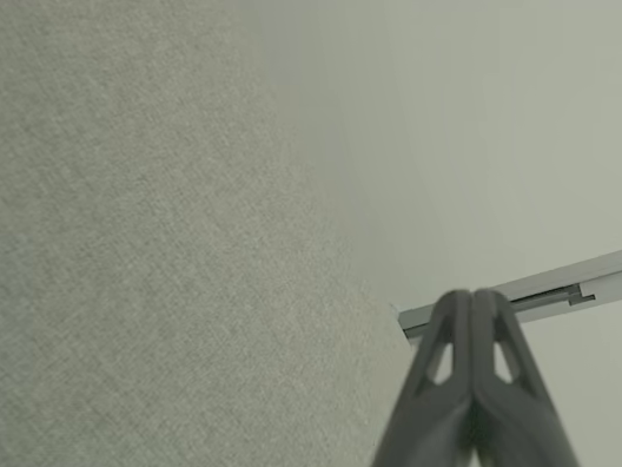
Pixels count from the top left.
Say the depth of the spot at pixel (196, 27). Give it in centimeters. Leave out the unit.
32.9

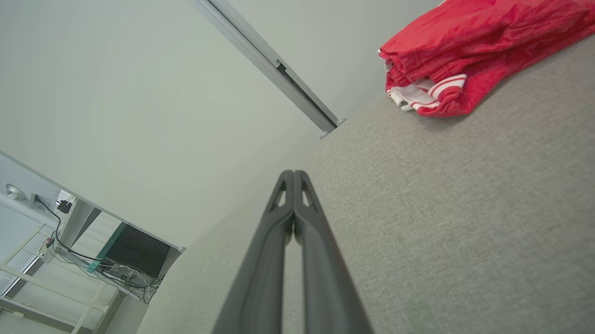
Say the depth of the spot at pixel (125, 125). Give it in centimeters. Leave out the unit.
75.5

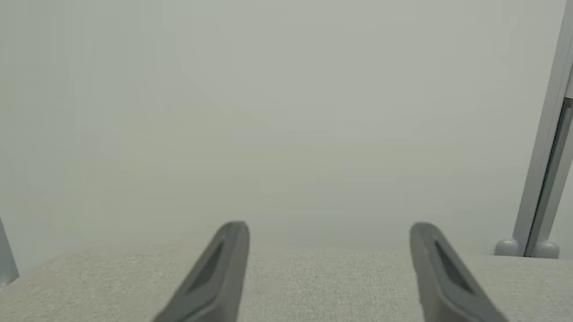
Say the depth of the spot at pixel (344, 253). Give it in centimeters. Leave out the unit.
43.6

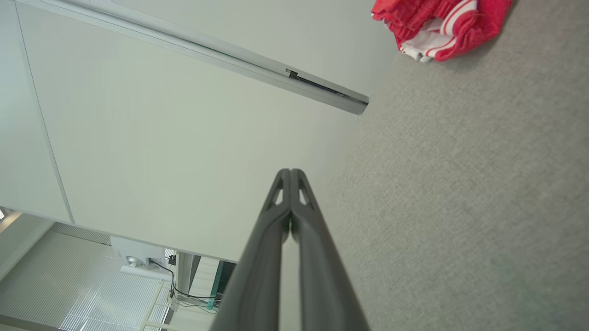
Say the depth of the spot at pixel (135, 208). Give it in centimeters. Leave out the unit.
98.6

